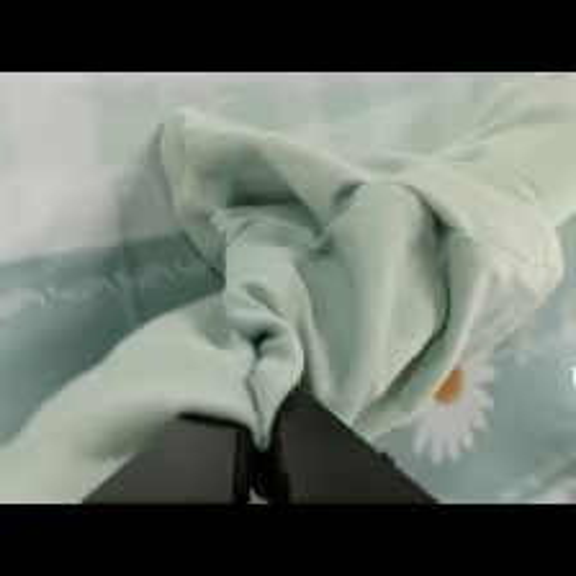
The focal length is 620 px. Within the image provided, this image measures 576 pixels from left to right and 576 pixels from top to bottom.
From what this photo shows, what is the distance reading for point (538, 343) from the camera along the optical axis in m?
0.55

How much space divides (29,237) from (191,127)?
10.4 centimetres

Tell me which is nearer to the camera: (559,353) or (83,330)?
(83,330)

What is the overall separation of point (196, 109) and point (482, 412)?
0.33 meters

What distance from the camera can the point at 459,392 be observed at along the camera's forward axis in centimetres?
48.1

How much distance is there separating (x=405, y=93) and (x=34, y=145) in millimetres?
273

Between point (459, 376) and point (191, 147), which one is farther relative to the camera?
point (459, 376)

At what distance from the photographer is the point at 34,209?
0.30 metres

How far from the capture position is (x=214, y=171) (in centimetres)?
33.4

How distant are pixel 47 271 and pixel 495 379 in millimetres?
369

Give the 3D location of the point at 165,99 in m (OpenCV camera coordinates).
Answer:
(-0.056, -0.110, 0.341)

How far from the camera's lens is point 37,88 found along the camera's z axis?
0.988 ft

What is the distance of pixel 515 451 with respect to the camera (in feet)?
1.72

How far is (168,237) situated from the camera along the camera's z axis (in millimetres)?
340

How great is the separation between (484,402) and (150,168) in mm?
330

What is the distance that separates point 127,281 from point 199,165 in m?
0.07

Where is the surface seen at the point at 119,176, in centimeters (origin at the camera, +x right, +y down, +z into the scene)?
(-7.8, -6.4, 32.5)

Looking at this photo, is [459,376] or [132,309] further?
[459,376]

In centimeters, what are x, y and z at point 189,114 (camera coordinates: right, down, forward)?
(-4.4, -10.2, 34.3)

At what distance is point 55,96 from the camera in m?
0.31

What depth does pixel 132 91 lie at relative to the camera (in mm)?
330
